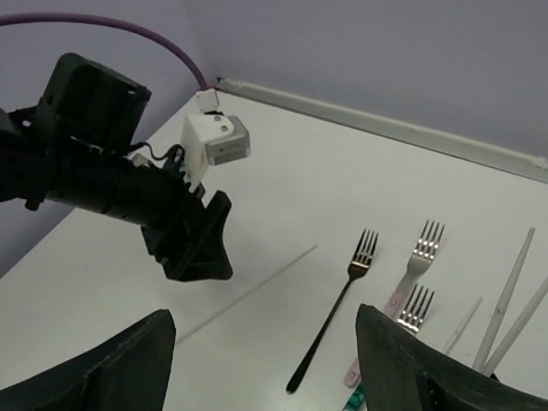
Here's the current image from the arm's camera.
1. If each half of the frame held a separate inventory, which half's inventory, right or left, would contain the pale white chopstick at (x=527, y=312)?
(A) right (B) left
(A)
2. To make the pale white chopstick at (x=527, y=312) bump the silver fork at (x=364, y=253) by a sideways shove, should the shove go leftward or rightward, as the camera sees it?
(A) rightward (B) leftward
(B)
